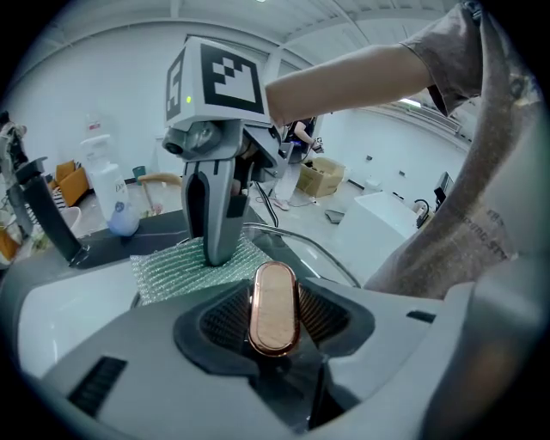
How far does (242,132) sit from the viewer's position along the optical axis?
0.098 metres

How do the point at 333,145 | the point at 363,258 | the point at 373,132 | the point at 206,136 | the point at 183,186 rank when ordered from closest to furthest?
the point at 206,136 → the point at 183,186 → the point at 363,258 → the point at 373,132 → the point at 333,145

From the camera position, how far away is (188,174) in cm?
13.1

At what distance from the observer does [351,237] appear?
119.4 centimetres

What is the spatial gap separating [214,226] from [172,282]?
73 millimetres

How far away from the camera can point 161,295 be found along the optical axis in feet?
0.305

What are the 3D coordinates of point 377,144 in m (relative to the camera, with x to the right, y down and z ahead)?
(2.941, -2.068, 2.798)

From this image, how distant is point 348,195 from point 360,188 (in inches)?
44.77

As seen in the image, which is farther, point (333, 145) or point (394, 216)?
point (333, 145)

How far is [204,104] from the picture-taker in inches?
2.56

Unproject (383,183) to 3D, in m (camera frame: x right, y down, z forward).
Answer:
(3.073, -0.959, 2.926)

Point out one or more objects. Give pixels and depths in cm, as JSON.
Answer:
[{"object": "oval copper-rimmed knob", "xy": [274, 292], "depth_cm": 7.8}]

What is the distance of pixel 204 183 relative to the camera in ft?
0.387

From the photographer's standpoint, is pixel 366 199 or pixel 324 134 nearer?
pixel 366 199

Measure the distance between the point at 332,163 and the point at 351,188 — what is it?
1456 millimetres

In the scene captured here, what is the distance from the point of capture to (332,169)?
7.904 ft

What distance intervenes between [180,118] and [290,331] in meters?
0.169

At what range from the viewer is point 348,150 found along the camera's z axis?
3.520m
